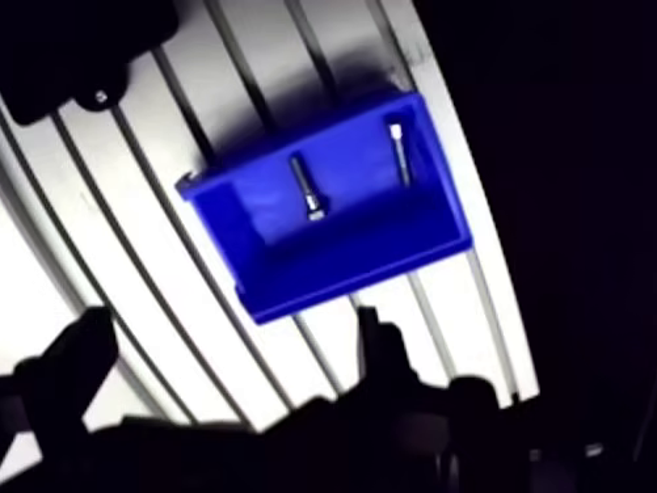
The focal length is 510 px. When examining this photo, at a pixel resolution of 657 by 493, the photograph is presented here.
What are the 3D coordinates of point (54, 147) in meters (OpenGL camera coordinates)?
(-0.217, 0.080, -0.351)

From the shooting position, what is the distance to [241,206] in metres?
0.364

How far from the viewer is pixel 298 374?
0.433m

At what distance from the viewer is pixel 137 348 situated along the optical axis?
0.429 m

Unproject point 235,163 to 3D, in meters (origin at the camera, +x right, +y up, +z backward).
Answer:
(-0.056, 0.050, -0.298)

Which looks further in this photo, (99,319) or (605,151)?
(605,151)

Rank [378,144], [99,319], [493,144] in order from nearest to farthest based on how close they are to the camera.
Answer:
1. [99,319]
2. [378,144]
3. [493,144]

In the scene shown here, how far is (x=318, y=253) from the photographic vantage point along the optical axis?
0.365 m

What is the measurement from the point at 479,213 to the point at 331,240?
11.4 cm

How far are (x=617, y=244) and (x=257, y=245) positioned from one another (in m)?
1.392

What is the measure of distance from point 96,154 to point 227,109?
111mm

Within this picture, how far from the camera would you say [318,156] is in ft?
1.155

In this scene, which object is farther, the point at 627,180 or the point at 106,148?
the point at 627,180

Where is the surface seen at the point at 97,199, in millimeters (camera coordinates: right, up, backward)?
(-184, 38, -372)

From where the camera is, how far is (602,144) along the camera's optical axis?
1256mm

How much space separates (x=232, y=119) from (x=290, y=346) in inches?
7.65

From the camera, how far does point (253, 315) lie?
1.085 ft

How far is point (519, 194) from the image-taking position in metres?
1.315

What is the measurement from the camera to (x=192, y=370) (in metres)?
0.436

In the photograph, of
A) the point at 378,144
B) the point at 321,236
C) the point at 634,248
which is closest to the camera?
the point at 378,144

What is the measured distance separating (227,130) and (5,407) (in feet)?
0.868

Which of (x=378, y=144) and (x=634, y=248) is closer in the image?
(x=378, y=144)

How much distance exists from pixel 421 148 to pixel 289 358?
0.693 ft
